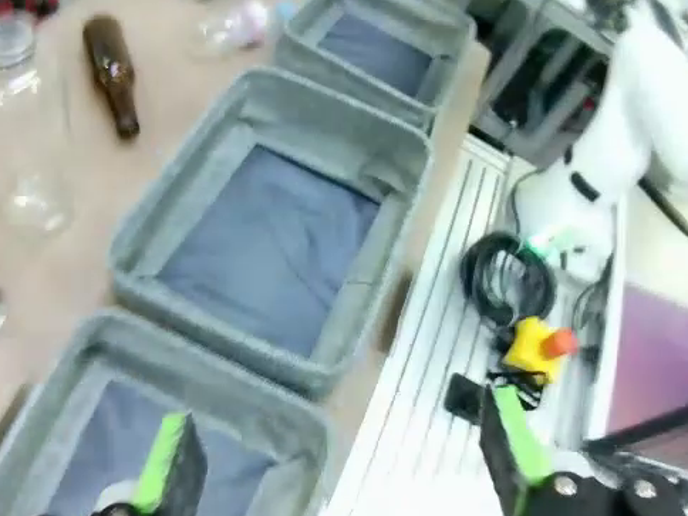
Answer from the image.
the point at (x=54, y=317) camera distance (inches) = 16.5
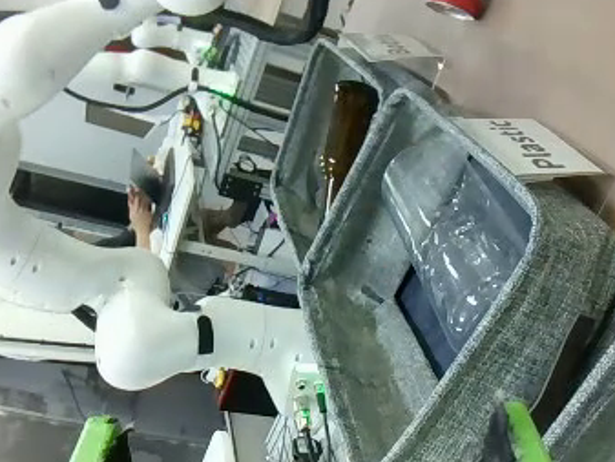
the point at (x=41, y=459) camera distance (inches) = 125.0
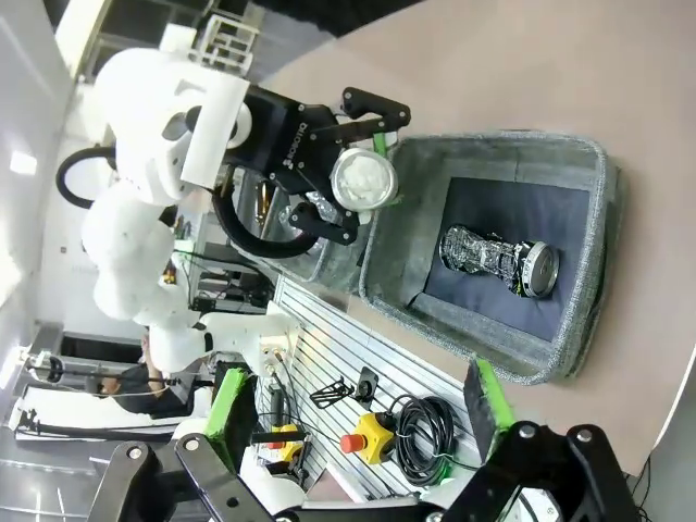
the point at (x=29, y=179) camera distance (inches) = 134.1
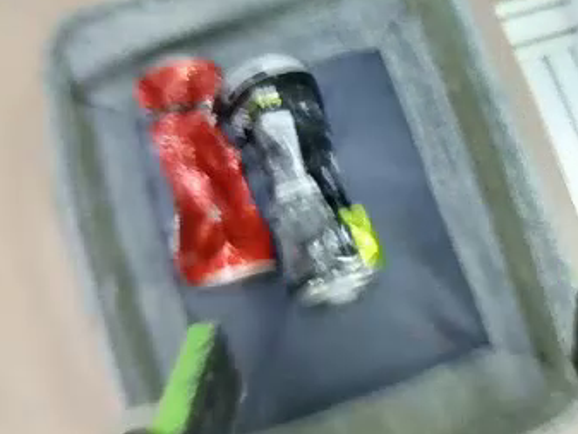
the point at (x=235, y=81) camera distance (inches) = 13.4
